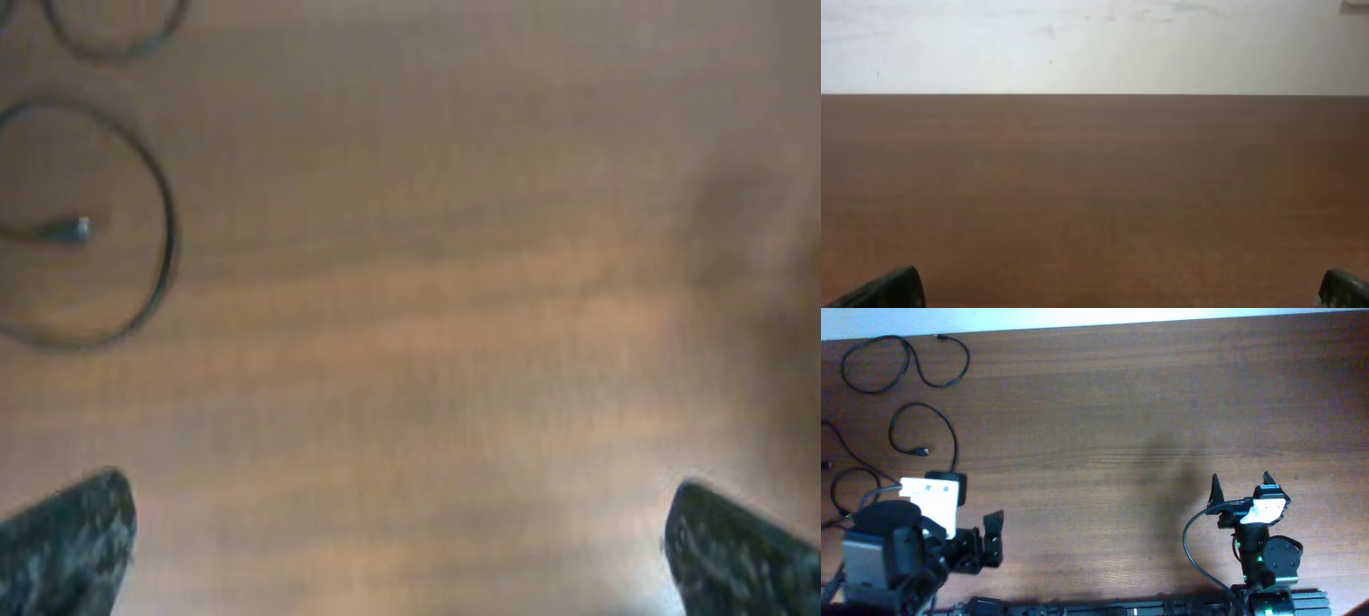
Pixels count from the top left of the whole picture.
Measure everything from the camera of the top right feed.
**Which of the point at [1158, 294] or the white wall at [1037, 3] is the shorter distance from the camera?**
the point at [1158, 294]

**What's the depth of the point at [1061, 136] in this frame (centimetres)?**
52.1 cm

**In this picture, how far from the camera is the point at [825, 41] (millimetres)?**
593 mm

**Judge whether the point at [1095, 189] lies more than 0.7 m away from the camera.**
no

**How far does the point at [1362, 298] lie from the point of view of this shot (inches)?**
3.0 in

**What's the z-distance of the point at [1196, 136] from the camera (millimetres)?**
514 mm

